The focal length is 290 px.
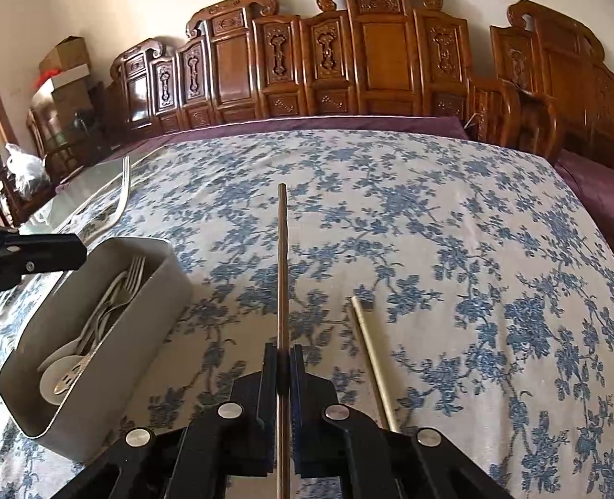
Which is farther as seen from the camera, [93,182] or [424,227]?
[93,182]

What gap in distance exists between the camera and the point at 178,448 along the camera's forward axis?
0.184 feet

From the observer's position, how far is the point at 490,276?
0.237 meters

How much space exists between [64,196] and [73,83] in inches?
55.88

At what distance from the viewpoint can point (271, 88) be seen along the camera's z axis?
119.9 centimetres

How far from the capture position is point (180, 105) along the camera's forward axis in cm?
138.0

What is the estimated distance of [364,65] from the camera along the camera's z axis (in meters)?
1.029

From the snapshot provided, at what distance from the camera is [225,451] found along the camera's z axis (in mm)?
56

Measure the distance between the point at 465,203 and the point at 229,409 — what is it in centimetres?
36.2

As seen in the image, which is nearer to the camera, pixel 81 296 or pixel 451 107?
pixel 81 296

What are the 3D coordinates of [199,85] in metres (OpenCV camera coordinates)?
(-0.537, -0.877, 1.296)

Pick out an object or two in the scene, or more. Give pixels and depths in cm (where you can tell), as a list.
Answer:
- lighter chopstick [367, 351]: 19.9 cm
- dark chopstick [281, 265]

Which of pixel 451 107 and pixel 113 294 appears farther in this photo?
pixel 451 107

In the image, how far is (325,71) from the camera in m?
1.094

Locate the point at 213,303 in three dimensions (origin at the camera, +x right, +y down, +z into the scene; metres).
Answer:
(-0.084, 0.048, 0.251)

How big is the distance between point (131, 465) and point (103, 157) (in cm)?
193.6

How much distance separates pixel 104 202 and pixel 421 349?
62.5 cm

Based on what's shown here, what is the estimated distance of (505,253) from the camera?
0.845ft
